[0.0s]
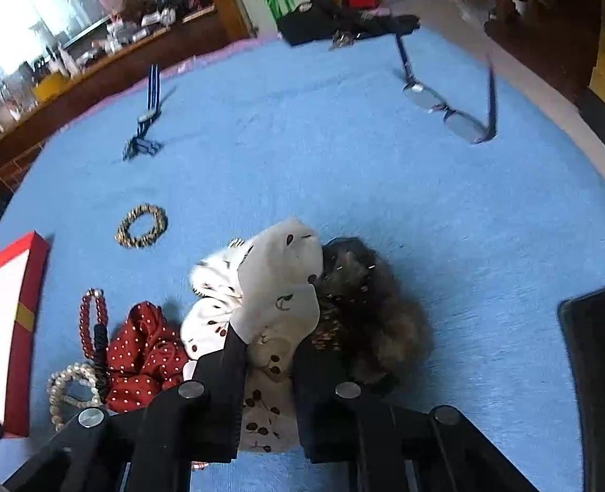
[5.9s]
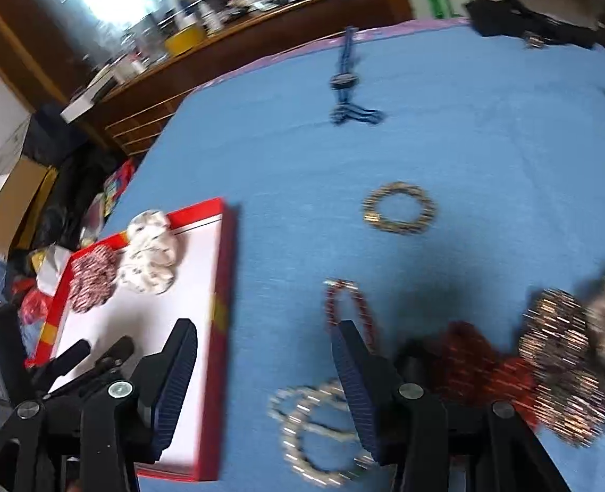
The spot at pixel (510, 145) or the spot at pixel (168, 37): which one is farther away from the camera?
the spot at pixel (168, 37)
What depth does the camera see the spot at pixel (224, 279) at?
about 28.0cm
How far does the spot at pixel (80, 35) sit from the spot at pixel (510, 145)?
about 147.5cm
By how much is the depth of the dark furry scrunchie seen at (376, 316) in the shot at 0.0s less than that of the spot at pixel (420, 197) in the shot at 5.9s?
10.2cm
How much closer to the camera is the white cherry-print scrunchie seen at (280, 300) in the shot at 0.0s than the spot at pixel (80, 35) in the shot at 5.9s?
79.0cm
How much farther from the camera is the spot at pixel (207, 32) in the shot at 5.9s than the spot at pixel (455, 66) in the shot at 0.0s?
37.0cm
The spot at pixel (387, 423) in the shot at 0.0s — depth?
about 6.5cm
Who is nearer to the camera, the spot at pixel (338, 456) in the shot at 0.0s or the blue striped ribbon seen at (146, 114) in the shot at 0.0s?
the spot at pixel (338, 456) in the shot at 0.0s
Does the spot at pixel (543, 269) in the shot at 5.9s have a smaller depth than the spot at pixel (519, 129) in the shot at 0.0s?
yes
